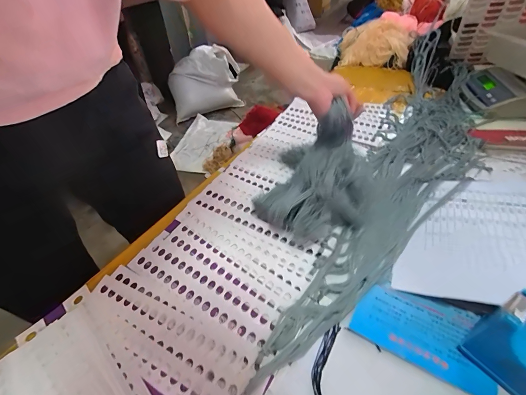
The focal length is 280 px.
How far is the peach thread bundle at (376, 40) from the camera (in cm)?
90.3
